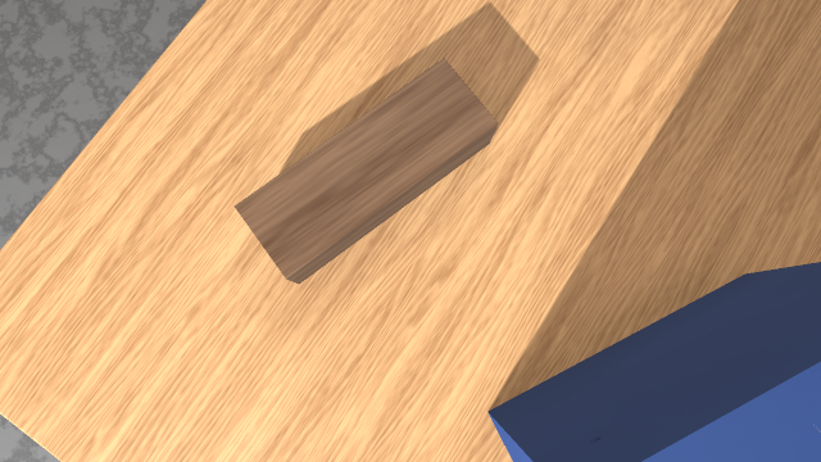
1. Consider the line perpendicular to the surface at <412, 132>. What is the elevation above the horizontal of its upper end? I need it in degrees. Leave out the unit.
90
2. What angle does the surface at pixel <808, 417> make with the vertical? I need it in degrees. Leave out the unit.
90
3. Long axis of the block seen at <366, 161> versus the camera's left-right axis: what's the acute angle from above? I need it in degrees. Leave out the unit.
37
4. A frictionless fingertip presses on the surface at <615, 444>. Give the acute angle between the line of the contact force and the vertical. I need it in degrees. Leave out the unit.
90
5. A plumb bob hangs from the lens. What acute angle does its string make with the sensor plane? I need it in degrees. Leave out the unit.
80
